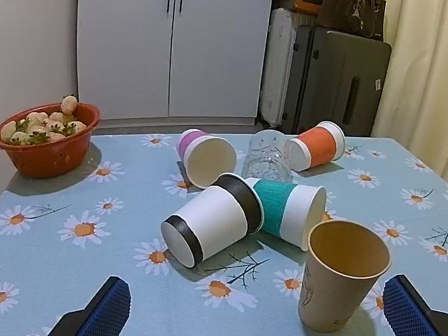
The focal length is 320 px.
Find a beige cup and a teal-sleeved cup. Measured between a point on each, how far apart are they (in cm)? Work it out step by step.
Beige cup: pixel (347, 257), depth: about 27.9 cm
Teal-sleeved cup: pixel (296, 208), depth: about 33.1 cm
Difference across the image: about 6.0 cm
Depth difference = 33.1 - 27.9 = 5.2 cm
Total distance = sqrt(difference across the image^2 + depth difference^2) = sqrt(6.0^2 + 5.2^2) = 7.9 cm
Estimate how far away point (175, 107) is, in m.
1.661
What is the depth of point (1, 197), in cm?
35.1
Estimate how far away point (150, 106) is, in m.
1.615
